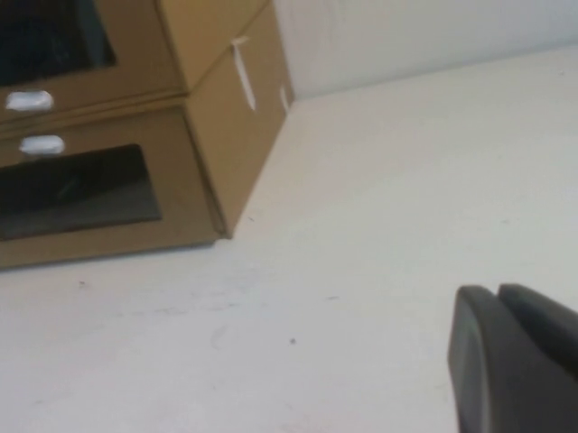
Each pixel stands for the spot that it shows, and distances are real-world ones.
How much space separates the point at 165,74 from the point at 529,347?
36.4 cm

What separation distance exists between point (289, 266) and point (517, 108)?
31.2 cm

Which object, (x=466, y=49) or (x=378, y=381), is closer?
(x=378, y=381)

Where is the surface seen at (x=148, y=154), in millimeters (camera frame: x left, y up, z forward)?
(105, 54, 432)

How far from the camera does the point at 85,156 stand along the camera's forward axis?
0.46 m

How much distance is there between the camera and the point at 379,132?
1.959 ft

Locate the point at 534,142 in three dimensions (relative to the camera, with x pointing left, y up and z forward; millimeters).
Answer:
(-227, 72, 496)

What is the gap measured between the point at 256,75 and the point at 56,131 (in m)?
0.22

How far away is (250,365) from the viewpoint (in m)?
0.34

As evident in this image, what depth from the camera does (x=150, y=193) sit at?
0.46 meters

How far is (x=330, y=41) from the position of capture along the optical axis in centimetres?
68.9

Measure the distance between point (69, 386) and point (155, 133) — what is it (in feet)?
0.63

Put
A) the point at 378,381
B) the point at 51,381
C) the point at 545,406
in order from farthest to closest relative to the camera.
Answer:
the point at 51,381 > the point at 378,381 > the point at 545,406

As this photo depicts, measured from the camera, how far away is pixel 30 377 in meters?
0.39

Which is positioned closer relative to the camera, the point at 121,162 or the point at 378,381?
the point at 378,381

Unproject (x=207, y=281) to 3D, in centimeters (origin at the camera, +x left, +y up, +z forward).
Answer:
(6.0, -4.8, 43.6)

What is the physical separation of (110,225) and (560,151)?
15.66 inches

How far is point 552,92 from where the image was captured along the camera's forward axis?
0.57m

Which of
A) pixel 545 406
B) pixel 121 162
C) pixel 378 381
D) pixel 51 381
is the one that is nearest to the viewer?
pixel 545 406

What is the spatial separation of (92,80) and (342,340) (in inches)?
10.35

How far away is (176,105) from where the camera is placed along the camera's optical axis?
1.328ft

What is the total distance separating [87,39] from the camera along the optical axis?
15.51 inches

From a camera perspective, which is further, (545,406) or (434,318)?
(434,318)
